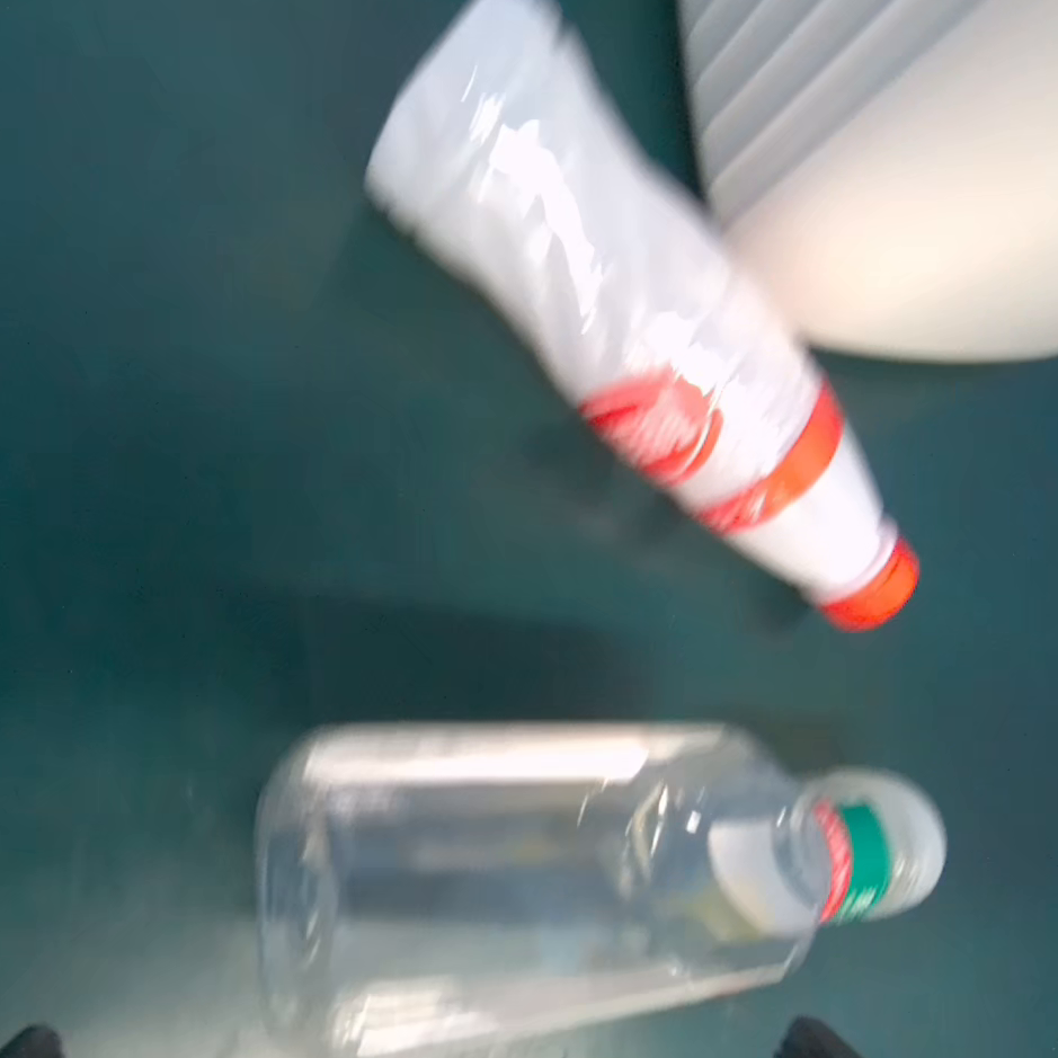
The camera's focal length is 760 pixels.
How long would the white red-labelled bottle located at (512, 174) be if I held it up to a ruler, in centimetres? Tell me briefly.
In real life, the white red-labelled bottle located at (512, 174) is about 19.9 cm long.
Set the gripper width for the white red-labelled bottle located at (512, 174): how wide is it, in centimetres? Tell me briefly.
To grasp the white red-labelled bottle located at (512, 174), the gripper must open about 5.4 cm.
